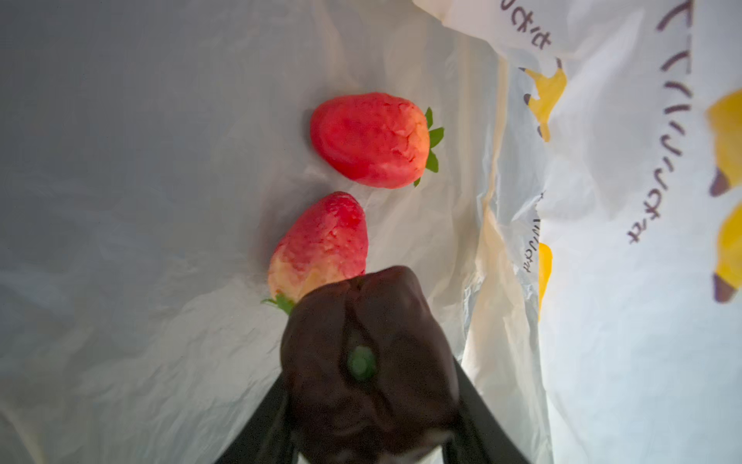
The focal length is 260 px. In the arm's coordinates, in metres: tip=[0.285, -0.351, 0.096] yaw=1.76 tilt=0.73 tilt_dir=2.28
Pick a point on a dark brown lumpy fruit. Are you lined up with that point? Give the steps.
Dark brown lumpy fruit: pixel (370, 360)
Spot straight below the gripper: (368, 374)
Offset right in the image ~ -0.012 m
Offset up in the image ~ 0.018 m
Image right, in the arm's axes = (cos(yaw), sin(yaw)) = (cos(1.76), sin(1.76)) = (-0.188, 0.982)
Image up, in the arm's axes = (-sin(yaw), cos(yaw)) = (-0.982, -0.188)
Move = offset right * image right + offset up * image up = -0.012 * (-0.188, 0.982) + 0.018 * (-0.982, -0.188) = (-0.015, -0.015) m
Target = tip + move = (0.285, -0.351) + (-0.015, -0.015) = (0.270, -0.366) m
Length of the move = sqrt((-0.015)**2 + (-0.015)**2) = 0.021 m
Lined up (within 0.02 m)? 0.021 >= 0.02, so no
